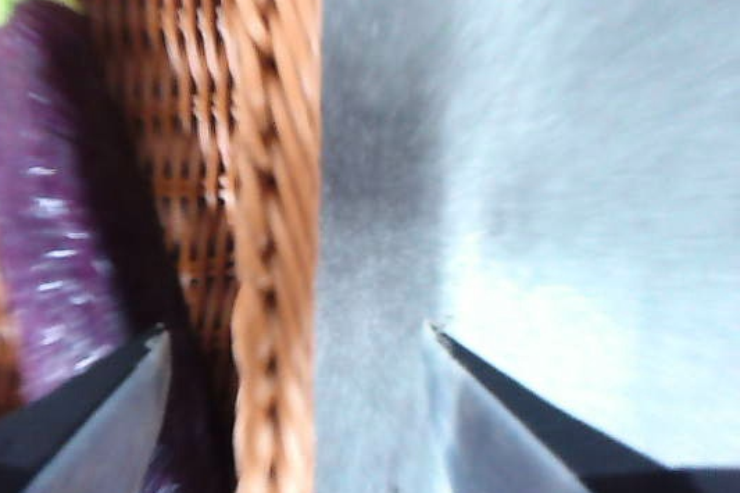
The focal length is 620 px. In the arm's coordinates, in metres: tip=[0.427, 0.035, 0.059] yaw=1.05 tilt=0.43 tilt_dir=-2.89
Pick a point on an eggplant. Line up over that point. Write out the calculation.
Eggplant: at (39, 209)
Going straight down, the gripper lands at: (306, 340)
Offset right in the picture ≈ -0.061 m
Offset up in the picture ≈ 0.027 m
Picture right, in the arm's axes = (cos(yaw), sin(yaw)) = (cos(1.05), sin(1.05)) = (0.498, 0.867)
Picture up, in the arm's axes = (-sin(yaw), cos(yaw)) = (-0.867, 0.498)
Move = offset right · picture right + offset up · picture up = -0.061 · (0.498, 0.867) + 0.027 · (-0.867, 0.498) = (-0.054, -0.039) m
Goal = tip + move = (0.427, 0.035) + (-0.054, -0.039) = (0.373, -0.004) m
Length of the move = √((-0.054)² + (-0.039)²) = 0.067 m
Lined up before the move (within 0.02 m)? 0.067 ≥ 0.02, so no
